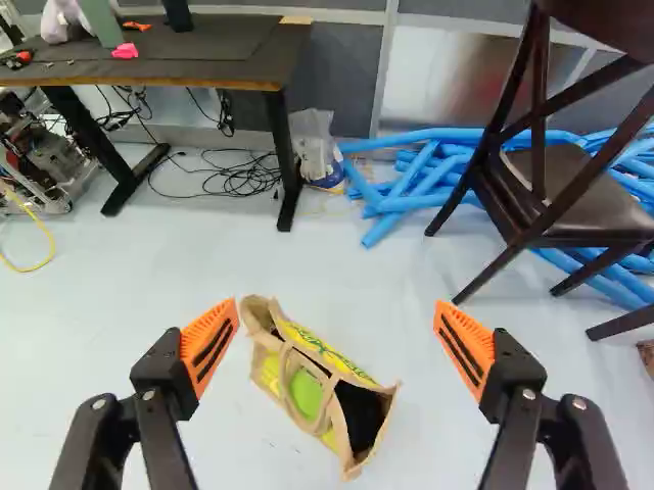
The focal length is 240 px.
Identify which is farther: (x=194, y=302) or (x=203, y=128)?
(x=203, y=128)

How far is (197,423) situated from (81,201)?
4.307 ft

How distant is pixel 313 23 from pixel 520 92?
3.120ft

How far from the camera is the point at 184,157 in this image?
4.823ft

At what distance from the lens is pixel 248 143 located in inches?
58.47

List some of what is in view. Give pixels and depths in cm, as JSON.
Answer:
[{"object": "handle", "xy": [285, 386], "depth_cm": 68.8}, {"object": "floor", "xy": [133, 306], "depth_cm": 95.7}]

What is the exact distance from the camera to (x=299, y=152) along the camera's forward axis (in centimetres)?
121.3

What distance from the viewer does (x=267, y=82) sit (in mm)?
612

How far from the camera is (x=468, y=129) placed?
4.110 feet

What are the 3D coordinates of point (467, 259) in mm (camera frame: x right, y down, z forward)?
(600, 21, 1113)

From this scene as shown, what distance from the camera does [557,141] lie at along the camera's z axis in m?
1.151

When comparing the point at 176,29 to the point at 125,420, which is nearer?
the point at 125,420

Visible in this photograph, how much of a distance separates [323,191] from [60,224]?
4.316 feet

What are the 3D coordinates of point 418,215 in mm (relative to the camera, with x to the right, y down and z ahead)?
(423, -203, 1254)

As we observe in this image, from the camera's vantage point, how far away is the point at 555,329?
0.942 m

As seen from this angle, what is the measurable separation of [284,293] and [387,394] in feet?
1.922

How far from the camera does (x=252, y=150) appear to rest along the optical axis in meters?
1.521
